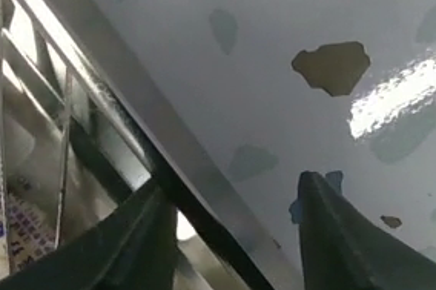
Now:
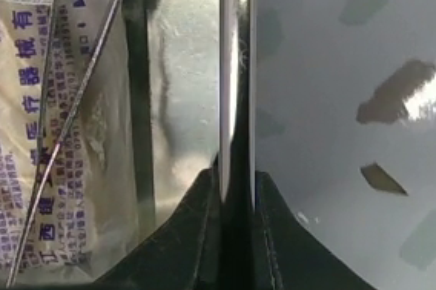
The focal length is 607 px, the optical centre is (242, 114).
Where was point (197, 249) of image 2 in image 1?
on the gripper
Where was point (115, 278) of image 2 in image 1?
on the gripper
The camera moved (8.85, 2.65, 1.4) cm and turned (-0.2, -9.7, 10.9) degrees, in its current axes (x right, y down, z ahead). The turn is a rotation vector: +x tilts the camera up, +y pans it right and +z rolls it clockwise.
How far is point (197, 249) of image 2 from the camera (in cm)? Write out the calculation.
Match in image 1: it moves with the camera, so can't triangulate
Depth ≈ 9.4 cm
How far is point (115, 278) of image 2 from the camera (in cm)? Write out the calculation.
Match in image 1: it moves with the camera, so can't triangulate
Depth ≈ 8.3 cm
